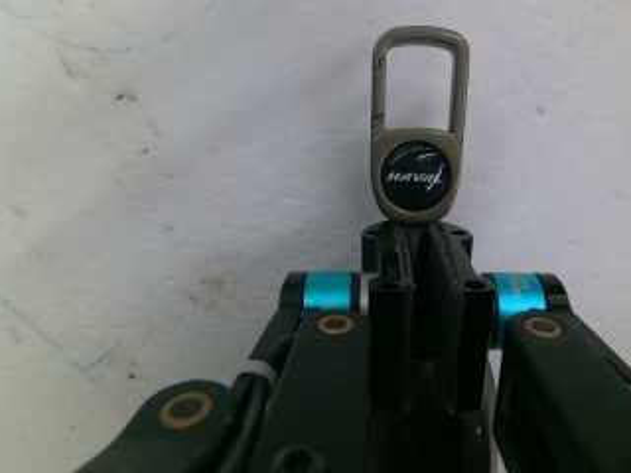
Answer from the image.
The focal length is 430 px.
- Estimate the metal key fob's real width, not how big it looks in the image. Report lengths in cm. Reply in plain English.
- That'd be about 1.8 cm.
- how long is the thing, the metal key fob
Report lengths in cm. Reply in plain English.
- Somewhere around 3.9 cm.
